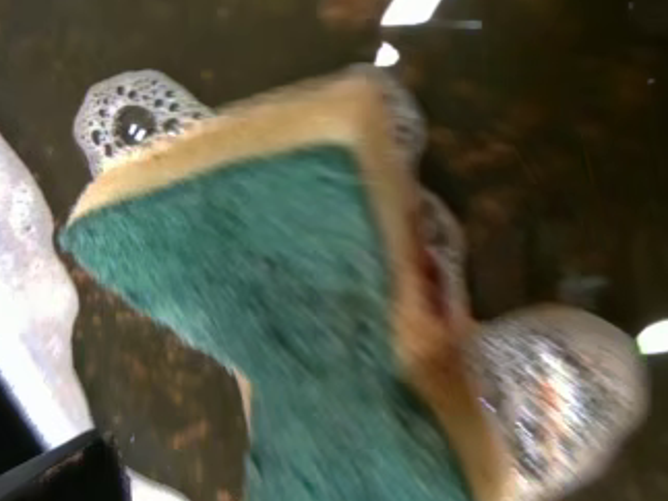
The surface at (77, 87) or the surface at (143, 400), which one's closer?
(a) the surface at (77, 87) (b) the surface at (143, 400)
a
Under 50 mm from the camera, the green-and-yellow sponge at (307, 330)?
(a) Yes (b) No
b
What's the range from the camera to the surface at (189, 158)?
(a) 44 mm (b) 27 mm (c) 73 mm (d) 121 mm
d
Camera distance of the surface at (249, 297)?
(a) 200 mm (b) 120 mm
b
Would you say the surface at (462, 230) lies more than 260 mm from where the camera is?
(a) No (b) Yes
a
